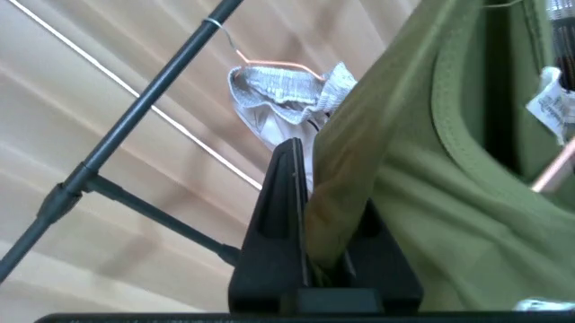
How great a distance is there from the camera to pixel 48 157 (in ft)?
1.69

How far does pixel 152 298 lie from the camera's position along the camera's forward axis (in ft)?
2.28

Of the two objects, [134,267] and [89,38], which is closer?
[89,38]

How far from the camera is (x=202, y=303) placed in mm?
775

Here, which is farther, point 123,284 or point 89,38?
point 123,284

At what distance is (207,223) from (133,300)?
241 millimetres

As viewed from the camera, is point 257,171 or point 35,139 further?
point 257,171

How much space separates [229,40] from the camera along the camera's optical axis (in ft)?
2.07

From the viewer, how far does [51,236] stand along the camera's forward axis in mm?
553

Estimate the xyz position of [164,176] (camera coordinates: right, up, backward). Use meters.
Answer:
(-0.262, -0.036, -0.634)

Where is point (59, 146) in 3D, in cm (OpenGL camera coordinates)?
(-41.2, 2.3, -52.6)

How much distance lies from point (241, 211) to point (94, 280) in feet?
1.15

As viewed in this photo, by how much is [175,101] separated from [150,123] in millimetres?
67

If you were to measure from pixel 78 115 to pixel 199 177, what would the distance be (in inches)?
10.33

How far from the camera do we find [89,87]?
1.703ft

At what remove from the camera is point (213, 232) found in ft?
2.44

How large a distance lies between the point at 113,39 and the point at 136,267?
1.591ft

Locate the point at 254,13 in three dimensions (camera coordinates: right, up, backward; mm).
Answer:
(-66, 322, -639)

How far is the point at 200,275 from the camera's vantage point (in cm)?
74.7

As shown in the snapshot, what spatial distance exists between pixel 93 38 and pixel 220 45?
0.760 ft

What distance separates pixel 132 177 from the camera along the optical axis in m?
0.60
